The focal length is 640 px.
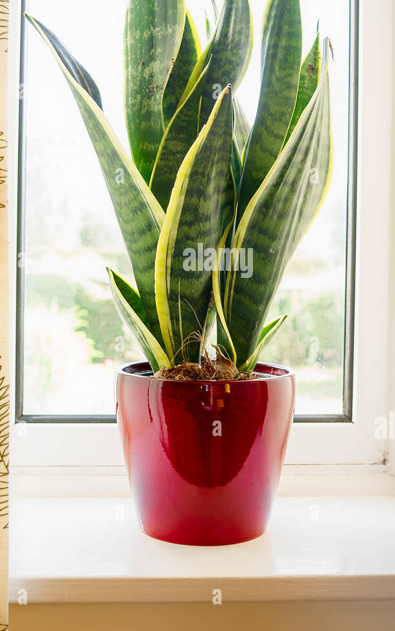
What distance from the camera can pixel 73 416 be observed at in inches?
36.0

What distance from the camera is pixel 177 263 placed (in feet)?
2.08

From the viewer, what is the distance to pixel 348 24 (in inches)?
35.1

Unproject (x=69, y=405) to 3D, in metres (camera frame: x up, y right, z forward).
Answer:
(-0.13, -0.18, 0.92)

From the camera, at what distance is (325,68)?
0.61m

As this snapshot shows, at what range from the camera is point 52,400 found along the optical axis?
36.2 inches

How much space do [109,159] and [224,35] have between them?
0.58 ft

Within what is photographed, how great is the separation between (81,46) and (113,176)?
37 centimetres

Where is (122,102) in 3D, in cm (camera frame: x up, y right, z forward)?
(28, -10, 84)

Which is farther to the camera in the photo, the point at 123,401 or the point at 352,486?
the point at 352,486

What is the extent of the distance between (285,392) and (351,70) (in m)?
0.49

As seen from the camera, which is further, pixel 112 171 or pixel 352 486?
pixel 352 486

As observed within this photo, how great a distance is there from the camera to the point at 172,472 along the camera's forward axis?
657mm

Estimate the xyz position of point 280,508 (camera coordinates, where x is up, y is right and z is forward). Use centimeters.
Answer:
(-25, 11, 84)

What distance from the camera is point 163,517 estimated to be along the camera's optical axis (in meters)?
0.69

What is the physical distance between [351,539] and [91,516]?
0.32 metres

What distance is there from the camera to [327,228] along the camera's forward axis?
36.0 inches

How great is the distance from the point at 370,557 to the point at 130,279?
48 centimetres

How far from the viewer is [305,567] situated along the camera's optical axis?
2.18 ft

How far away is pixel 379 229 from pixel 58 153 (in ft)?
1.51
